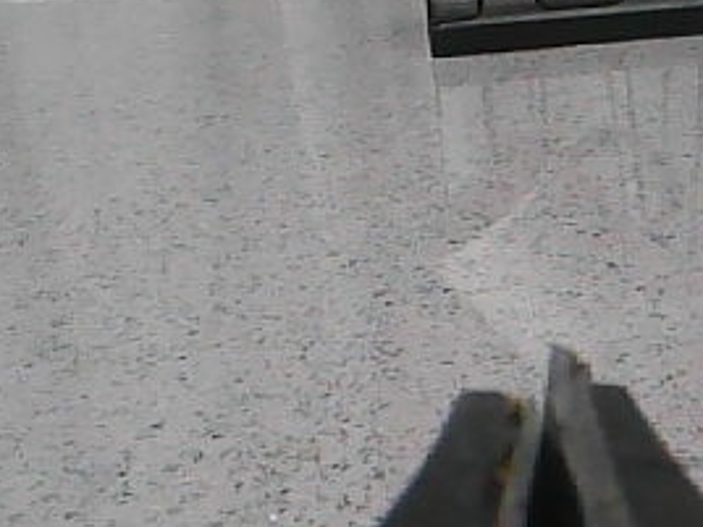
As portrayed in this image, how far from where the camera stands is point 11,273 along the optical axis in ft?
1.380

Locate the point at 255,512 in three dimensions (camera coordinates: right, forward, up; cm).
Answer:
(-2.0, 28.3, -5.2)

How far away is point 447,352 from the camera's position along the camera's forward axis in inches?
13.22

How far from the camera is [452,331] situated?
0.346 metres

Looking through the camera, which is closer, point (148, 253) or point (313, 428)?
point (313, 428)

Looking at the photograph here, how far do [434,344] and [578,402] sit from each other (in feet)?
0.741

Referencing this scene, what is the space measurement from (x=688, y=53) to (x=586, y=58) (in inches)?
1.81

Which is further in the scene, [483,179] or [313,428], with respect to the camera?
[483,179]

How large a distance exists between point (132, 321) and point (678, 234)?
16.1 centimetres

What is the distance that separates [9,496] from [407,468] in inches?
3.47

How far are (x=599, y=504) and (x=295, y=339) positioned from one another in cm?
26.2

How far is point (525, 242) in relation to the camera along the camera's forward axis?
15.45 inches

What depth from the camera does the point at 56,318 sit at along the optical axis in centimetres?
38.8

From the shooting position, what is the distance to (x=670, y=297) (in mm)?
346

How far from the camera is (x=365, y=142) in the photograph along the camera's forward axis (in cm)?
49.5

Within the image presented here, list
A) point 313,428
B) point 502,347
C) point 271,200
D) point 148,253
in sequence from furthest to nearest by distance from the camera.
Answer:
point 271,200
point 148,253
point 502,347
point 313,428

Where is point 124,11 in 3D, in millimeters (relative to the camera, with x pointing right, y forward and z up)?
(-128, 754, 144)

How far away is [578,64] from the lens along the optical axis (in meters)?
0.560

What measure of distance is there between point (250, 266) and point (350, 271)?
33 mm

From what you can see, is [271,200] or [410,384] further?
[271,200]

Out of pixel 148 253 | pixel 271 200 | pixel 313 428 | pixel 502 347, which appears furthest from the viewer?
pixel 271 200

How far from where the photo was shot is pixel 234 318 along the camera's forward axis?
0.370m

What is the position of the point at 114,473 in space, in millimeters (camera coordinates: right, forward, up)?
(-52, 306, -47)
